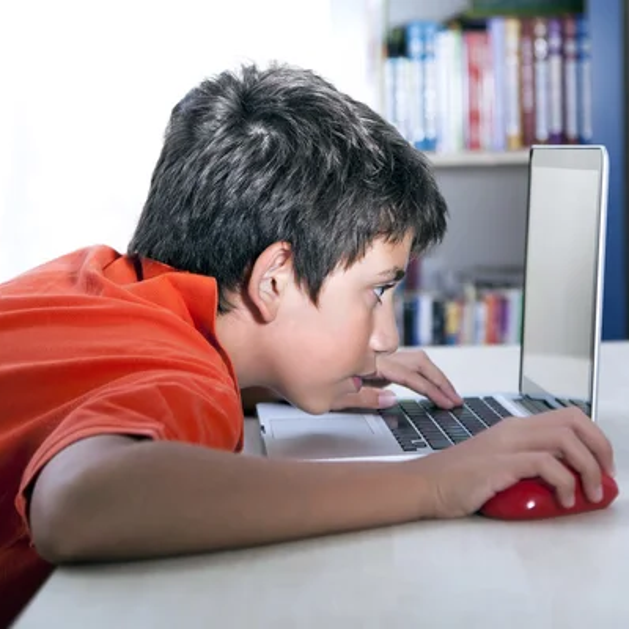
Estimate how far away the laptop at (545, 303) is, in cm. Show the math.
Edges: (271, 456), (603, 146)
Actual size ≈ 42.6 cm
Size in pixels = √((603 - 271)² + (456 - 146)²) = 454 px
Focal length ≈ 1290 px
Depth = focal length × actual size / size in pixels = 1290 × 42.6 / 454 = 121.0 cm
